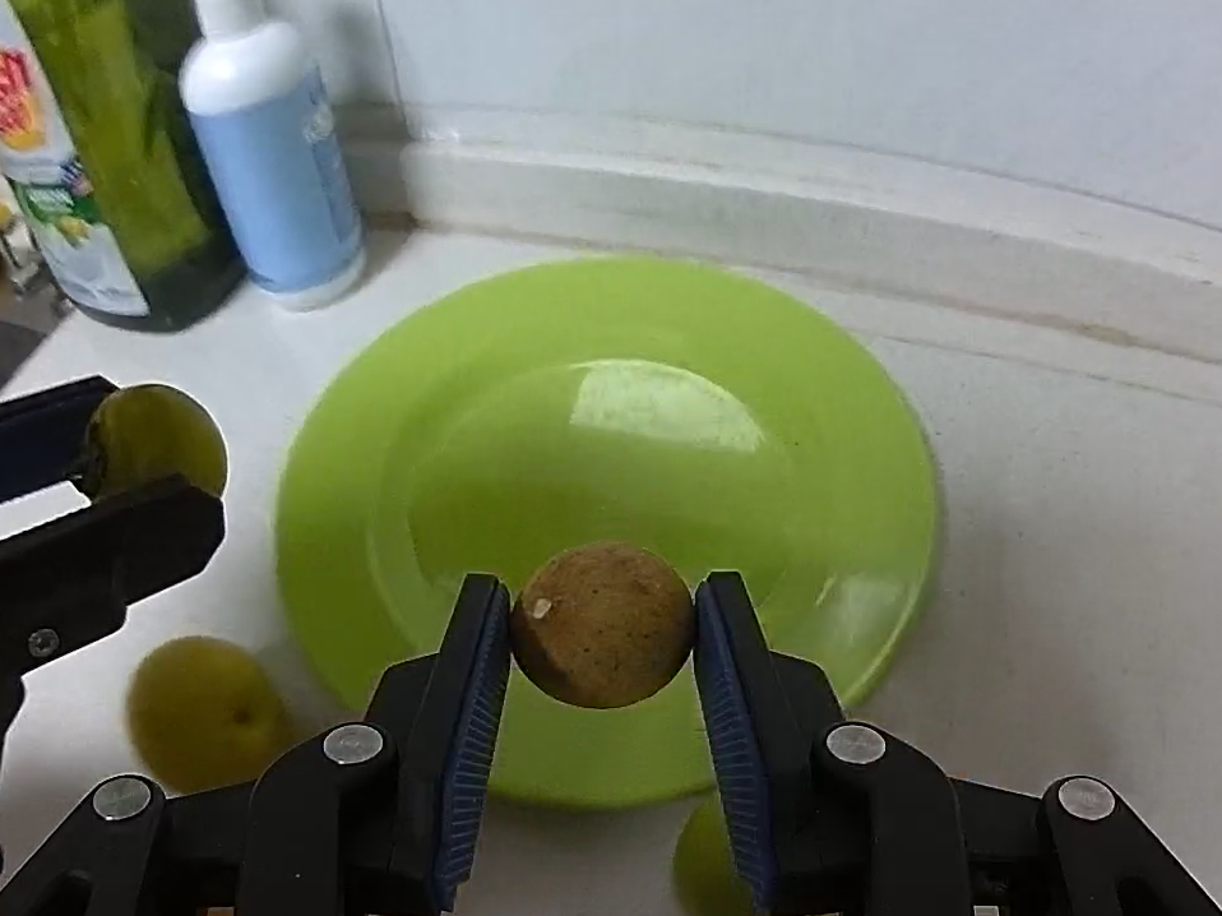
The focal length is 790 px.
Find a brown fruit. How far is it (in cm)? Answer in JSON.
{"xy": [603, 627], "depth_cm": 10.9}
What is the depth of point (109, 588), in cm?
9.5
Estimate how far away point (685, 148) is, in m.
0.335
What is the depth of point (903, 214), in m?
0.310
